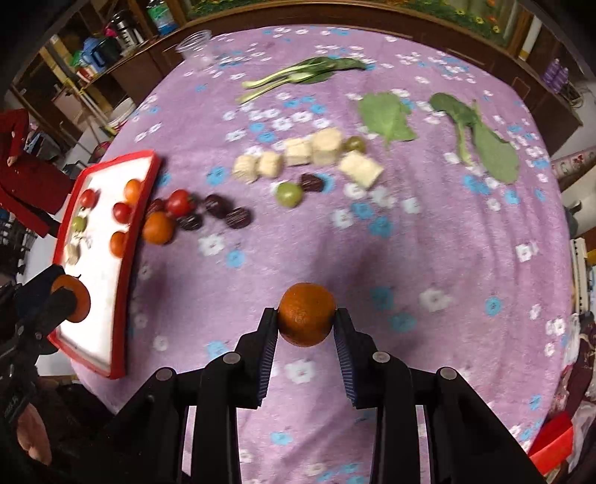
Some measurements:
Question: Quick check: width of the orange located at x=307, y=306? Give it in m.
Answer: around 0.029 m

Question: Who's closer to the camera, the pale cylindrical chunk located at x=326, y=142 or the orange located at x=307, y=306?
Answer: the orange

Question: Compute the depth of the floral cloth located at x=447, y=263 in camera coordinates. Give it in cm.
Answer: around 19.4 cm

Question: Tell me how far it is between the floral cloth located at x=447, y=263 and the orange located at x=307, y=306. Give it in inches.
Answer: around 6.4 in

